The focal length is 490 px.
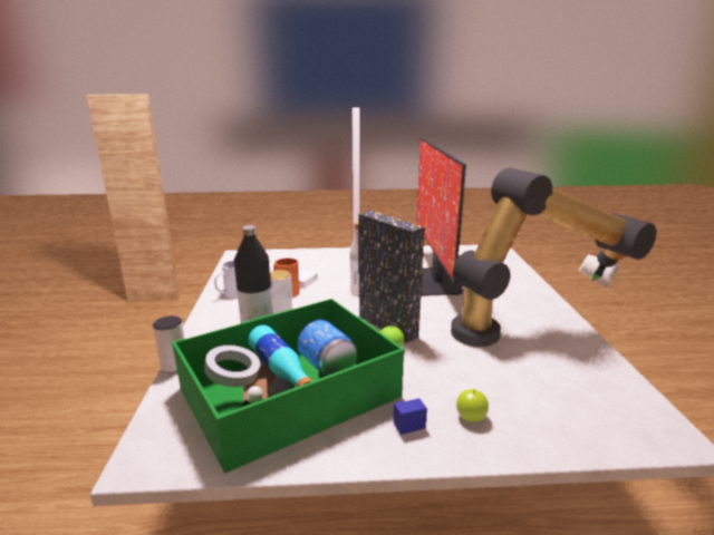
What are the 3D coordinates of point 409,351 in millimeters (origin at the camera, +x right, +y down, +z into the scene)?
(134, 214, 1236)

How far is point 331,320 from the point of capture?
126.9cm

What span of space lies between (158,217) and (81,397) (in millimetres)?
1069

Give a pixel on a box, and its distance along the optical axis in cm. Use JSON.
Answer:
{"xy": [391, 272], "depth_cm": 125.1}

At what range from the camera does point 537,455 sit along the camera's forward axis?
90.3cm

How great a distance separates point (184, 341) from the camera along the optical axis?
1061mm

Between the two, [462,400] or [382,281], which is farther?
[382,281]

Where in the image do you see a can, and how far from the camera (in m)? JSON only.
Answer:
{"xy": [281, 290], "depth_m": 1.381}

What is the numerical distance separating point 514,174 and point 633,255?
1.255 feet

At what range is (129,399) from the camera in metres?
2.058

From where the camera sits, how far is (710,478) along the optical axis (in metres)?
1.652

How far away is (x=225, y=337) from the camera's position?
1.114 m

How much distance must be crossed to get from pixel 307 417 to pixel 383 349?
240 mm

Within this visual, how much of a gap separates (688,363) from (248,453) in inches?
89.06

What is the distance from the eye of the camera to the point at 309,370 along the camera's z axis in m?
1.154

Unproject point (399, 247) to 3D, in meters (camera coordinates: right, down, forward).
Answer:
(0.106, -0.048, 1.201)

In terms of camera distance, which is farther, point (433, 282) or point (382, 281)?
point (433, 282)

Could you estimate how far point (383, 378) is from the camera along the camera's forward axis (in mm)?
1013

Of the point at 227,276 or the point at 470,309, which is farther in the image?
the point at 227,276
